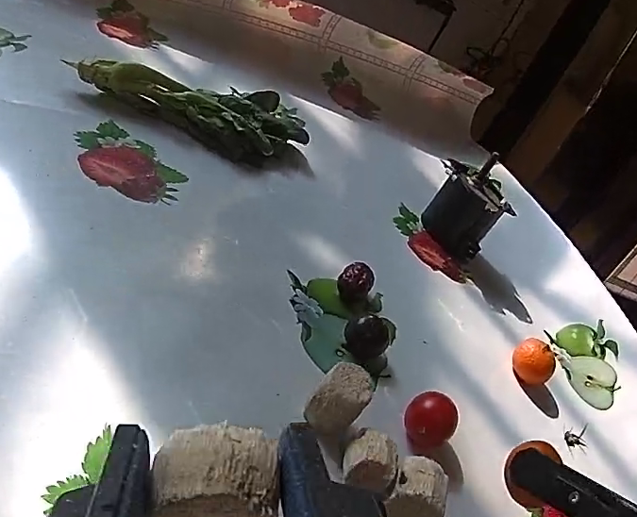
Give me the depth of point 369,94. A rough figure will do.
Approx. 27 in
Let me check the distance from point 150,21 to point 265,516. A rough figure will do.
Approx. 23 in
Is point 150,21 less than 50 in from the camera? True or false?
True
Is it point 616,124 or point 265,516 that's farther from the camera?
Point 616,124
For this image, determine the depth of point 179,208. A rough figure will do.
Approx. 14 in
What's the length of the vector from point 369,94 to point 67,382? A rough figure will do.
Approx. 22 in
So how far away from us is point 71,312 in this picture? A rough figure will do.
Approx. 10 in
